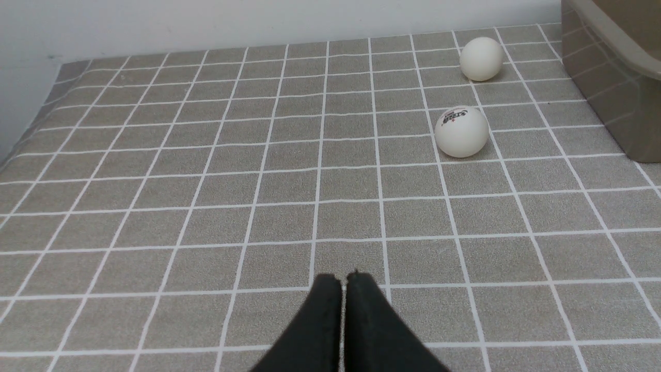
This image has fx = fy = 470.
Along the viewing direction, how far away is pixel (617,257)?
28.8 cm
Which would the camera see as farther away: pixel (394,175) or pixel (367,242)?
pixel (394,175)
Of pixel (368,157) and pixel (531,297), which is a longer way from the camera?
pixel (368,157)
